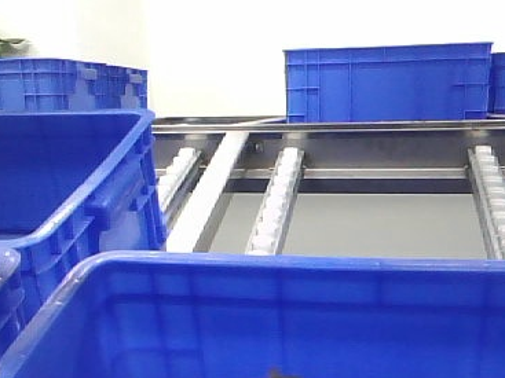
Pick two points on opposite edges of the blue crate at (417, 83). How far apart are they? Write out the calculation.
Actual size ≈ 41.5 cm
Edges: (286, 85), (488, 80)
Size in pixels = √((488 - 286)² + (85 - 80)²) = 202 px
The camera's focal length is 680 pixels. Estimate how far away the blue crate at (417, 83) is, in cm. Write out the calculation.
Distance from the camera = focal length × actual size / size in pixels = 680 × 41.5 / 202 = 139.7 cm
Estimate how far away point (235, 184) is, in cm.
110.3
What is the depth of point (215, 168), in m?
1.015
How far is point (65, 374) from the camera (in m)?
0.444
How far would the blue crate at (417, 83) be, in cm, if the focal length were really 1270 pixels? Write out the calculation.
Distance from the camera = focal length × actual size / size in pixels = 1270 × 41.5 / 202 = 260.9 cm
